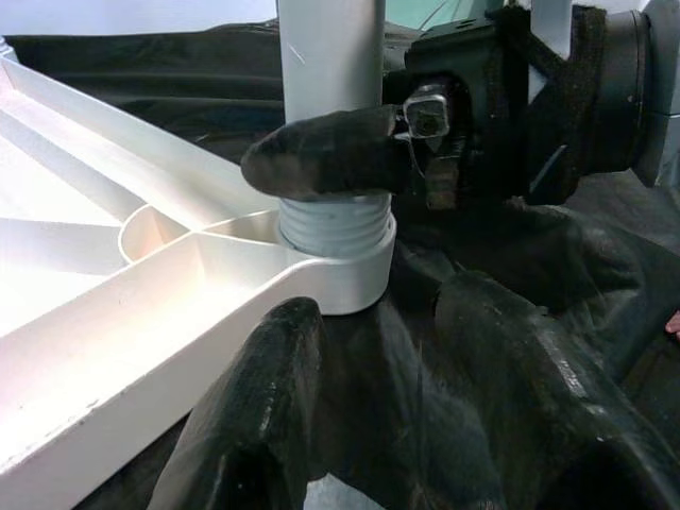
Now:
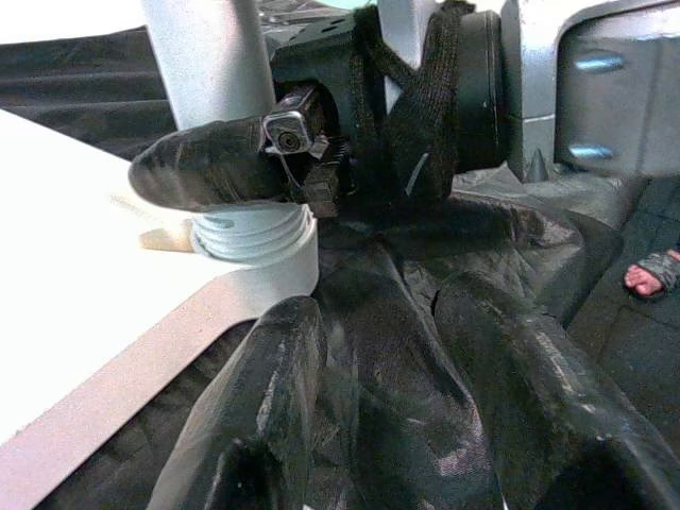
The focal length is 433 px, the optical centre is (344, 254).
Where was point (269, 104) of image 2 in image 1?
[377, 101]
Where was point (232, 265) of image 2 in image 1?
[316, 258]
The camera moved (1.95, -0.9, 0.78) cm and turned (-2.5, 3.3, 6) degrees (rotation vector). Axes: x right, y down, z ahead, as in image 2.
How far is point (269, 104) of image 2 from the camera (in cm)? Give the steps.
Match in image 1: (377, 101)
Lens distortion: small
Without the rotation = (377, 101) rotated by (2.5, -3.3, -6) degrees = (335, 78)
Parallax in x = 335 - 269 = 66 px
Pixels from centre = 335 - 344 = -9 px
Depth = (focal length * move right - pixels from centre * move ahead) / parallax = (433 * 1.95 - (-9) * 0.78) / 66 = (844.35 - (-7.02)) / 66 = 851.37 / 66 = 12.9 cm
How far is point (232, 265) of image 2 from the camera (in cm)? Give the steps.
Match in image 1: (316, 258)
Lens distortion: small
Without the rotation = (316, 258) rotated by (2.5, -3.3, -6) degrees = (290, 243)
Parallax in x = 290 - 232 = 58 px
Pixels from centre = 290 - 344 = -54 px
Depth = (focal length * move right - pixels from centre * move ahead) / parallax = (433 * 1.95 - (-54) * 0.78) / 58 = (844.35 - (-42.12)) / 58 = 886.47 / 58 = 15.3 cm
